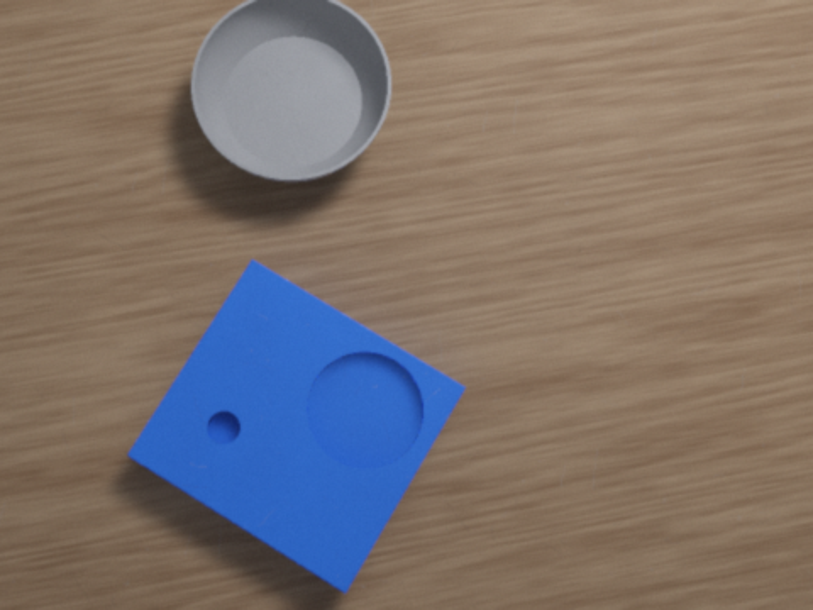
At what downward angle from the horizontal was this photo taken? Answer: 79 degrees
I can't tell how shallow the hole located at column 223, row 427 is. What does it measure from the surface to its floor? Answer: 7 mm
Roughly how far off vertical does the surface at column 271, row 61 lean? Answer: 90 degrees
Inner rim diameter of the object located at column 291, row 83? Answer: 83 mm
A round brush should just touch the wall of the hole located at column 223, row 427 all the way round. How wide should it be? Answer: 14 mm
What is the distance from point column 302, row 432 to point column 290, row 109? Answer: 145 mm
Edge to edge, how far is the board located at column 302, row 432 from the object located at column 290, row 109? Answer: 35 mm
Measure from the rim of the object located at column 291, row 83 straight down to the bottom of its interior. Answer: 19 mm
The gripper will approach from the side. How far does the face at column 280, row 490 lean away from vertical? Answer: 90 degrees
